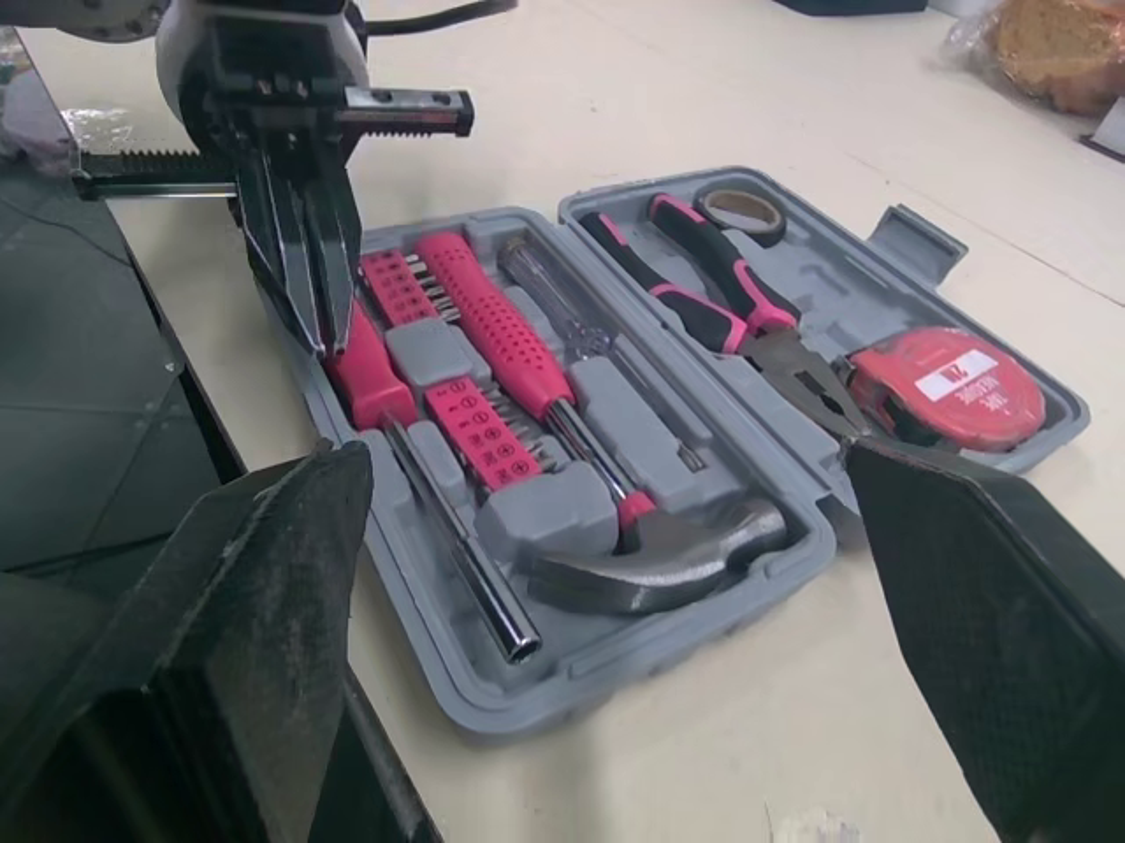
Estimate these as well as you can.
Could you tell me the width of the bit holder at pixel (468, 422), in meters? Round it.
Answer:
Approx. 0.02 m.
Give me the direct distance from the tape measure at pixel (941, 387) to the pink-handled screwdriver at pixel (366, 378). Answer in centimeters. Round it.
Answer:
Approx. 19 cm.
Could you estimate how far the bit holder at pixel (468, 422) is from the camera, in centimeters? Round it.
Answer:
Approx. 22 cm.
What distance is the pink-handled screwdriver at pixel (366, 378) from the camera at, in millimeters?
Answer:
Approx. 218 mm.
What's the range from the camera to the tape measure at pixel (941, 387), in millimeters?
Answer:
Approx. 240 mm.
